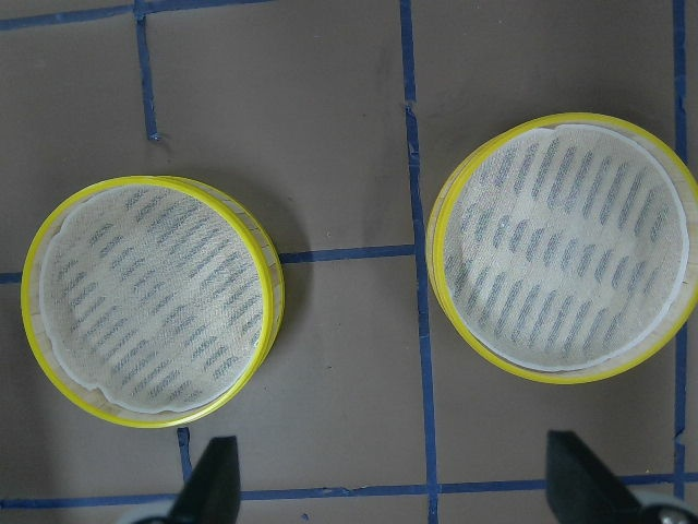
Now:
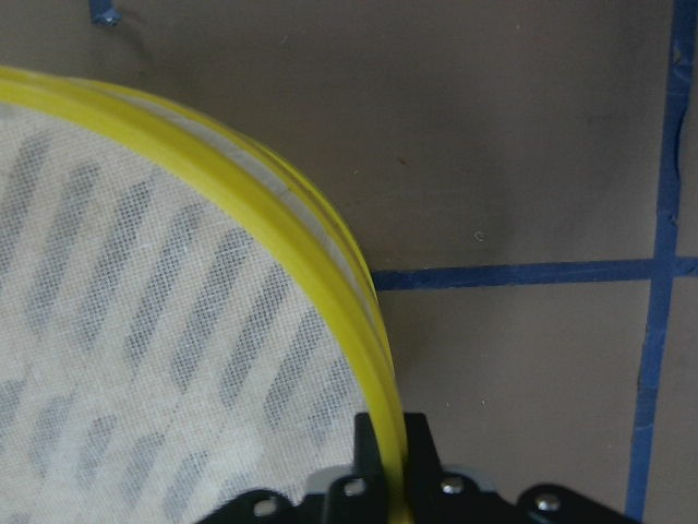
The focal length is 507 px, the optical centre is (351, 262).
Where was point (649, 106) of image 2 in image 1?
[401, 171]
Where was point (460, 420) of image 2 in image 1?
[328, 334]
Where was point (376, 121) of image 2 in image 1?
[277, 181]
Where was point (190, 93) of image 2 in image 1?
[191, 169]
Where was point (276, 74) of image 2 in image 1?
[230, 160]
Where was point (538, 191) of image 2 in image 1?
[355, 212]
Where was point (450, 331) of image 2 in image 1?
[319, 284]
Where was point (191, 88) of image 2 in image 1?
[191, 167]
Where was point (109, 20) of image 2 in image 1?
[155, 138]
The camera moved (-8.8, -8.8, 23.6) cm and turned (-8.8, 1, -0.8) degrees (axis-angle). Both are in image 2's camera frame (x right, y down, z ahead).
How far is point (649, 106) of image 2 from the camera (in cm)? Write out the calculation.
Same point in image 1: (401, 171)
Lens distortion: small
Corrected for the turn = (401, 171) rotated by (8.8, -1, 0.8) degrees = (396, 89)
Disparity in x = 396 − 649 = -253 px
Pixels from centre = 396 − 351 = 45 px
Depth = (focal length × move right − pixels from centre × move ahead) ÷ disparity = (507 × (-8.8) − 45 × 23.6) ÷ (-253) = (-4461.6 − 1062) ÷ (-253) = -5523.6 ÷ (-253) = 21.8 cm
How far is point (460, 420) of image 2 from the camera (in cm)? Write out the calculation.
Same point in image 1: (328, 334)
Lens distortion: small
Corrected for the turn = (328, 334) rotated by (8.8, -1, 0.8) degrees = (319, 255)
Disparity in y = 255 − 420 = -165 px
Pixels from centre = 255 − 262 = -7 px
Depth = (focal length × move down − pixels from centre × move ahead) ÷ disparity = (507 × (-8.8) − (-7) × 23.6) ÷ (-165) = (-4461.6 − (-165.2)) ÷ (-165) = -4296.4 ÷ (-165) = 26.0 cm
